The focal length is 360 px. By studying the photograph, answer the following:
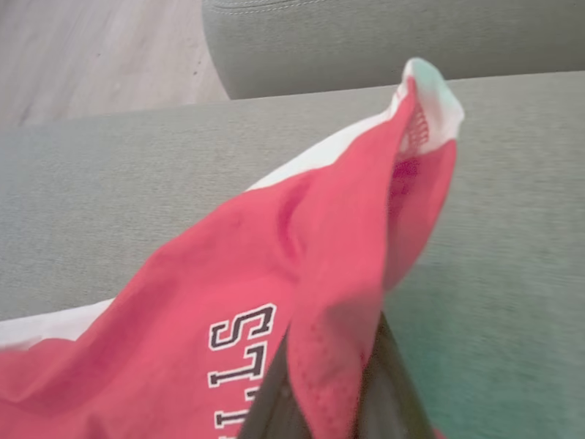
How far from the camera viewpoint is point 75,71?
3.900 ft

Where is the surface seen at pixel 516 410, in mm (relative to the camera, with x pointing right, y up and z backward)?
(85, -72, -122)

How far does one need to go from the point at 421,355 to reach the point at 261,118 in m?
0.191

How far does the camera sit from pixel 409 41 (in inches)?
13.32

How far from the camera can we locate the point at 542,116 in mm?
178

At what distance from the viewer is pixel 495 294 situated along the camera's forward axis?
143mm

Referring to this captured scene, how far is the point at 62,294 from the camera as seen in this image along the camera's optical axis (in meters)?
0.253

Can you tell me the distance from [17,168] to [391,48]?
37.0cm

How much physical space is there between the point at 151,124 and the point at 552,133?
0.926 feet

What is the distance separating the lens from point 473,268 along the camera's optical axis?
0.152 meters

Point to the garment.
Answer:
(303,267)

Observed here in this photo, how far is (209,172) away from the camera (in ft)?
0.822

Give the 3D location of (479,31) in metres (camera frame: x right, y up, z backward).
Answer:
(0.162, 0.164, -0.309)

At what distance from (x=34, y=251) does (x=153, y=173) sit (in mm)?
112

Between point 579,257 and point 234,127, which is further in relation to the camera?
point 234,127

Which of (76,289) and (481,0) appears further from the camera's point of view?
(481,0)

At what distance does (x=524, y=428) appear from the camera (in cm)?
11.8

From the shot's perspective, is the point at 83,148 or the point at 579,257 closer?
the point at 579,257
